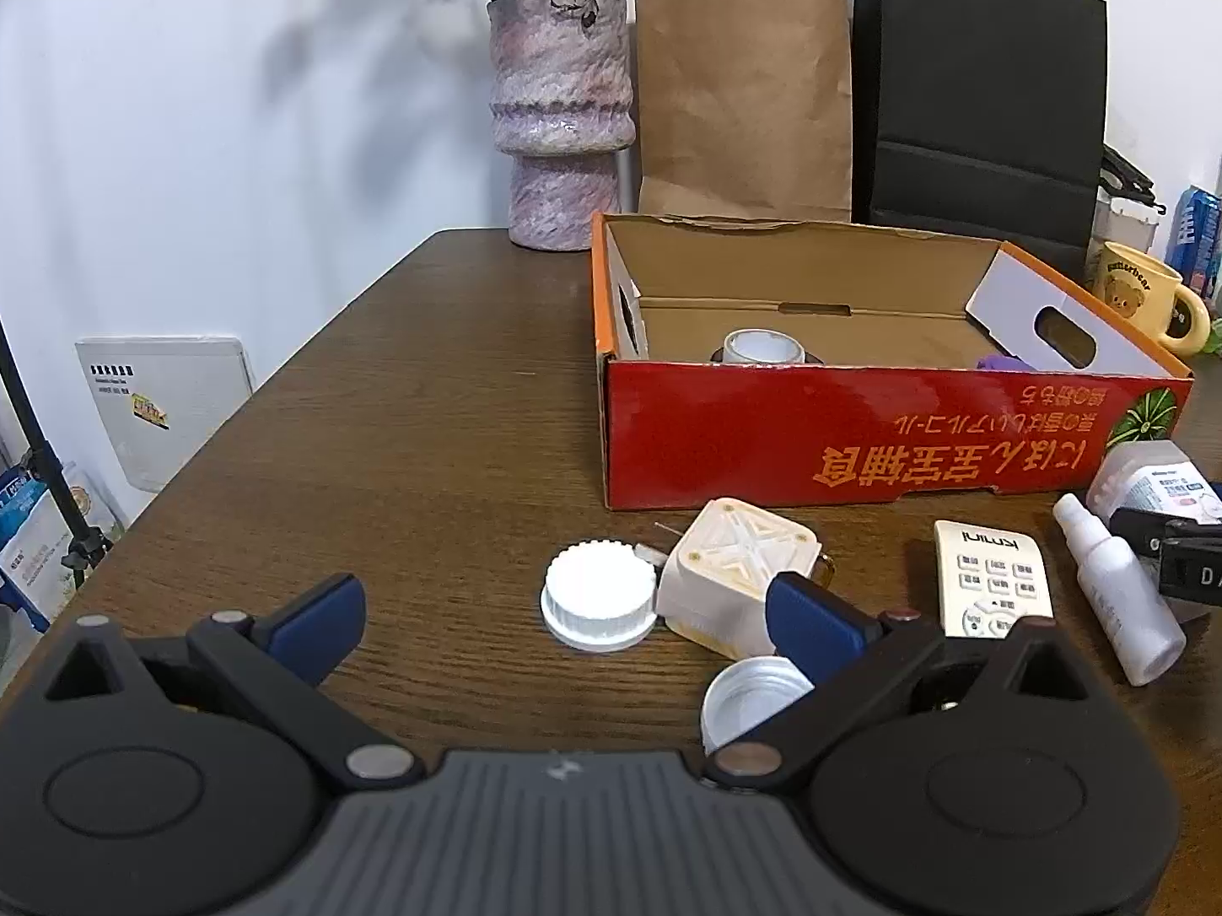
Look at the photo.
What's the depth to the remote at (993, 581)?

In this image, the depth of the remote at (993, 581) is roughly 183 millimeters.

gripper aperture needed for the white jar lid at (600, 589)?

The real-world width of the white jar lid at (600, 589) is close to 37 millimeters.

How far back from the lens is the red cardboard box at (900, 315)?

The camera sees the red cardboard box at (900, 315) at a depth of 442 millimeters.

